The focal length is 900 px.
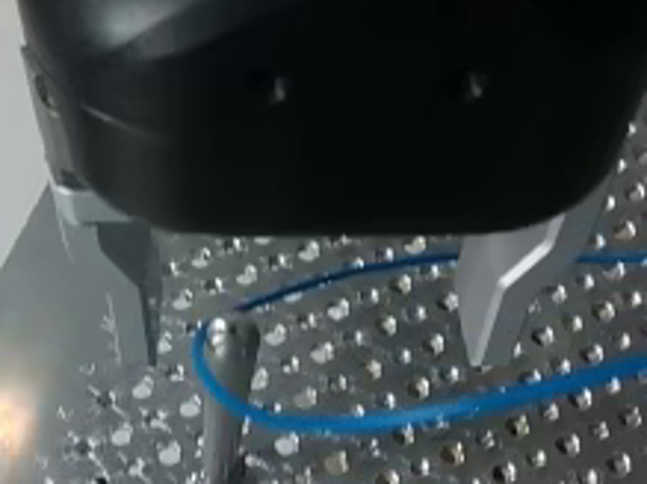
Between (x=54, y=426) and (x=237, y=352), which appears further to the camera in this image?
(x=54, y=426)

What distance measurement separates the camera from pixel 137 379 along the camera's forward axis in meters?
0.34

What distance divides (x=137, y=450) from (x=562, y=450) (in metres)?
0.17

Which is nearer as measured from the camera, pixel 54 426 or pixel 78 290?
pixel 54 426

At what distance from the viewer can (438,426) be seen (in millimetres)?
347

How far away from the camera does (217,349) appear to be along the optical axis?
0.19 meters

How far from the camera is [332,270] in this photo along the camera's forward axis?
0.37 m

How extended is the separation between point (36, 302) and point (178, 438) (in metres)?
0.08

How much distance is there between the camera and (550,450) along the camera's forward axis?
13.74 inches

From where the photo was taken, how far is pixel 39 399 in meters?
0.33

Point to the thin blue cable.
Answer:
[497, 393]

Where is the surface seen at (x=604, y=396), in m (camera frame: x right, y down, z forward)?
(0.110, 0.061, 0.361)

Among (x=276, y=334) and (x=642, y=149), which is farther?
(x=642, y=149)

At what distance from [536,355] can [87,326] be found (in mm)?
179

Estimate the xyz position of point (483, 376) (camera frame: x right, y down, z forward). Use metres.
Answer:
(0.063, 0.053, 0.357)

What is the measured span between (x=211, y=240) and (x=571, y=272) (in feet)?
0.49

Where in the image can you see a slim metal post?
[223, 417]

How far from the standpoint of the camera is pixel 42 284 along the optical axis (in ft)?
1.15

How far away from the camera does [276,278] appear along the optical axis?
365 mm
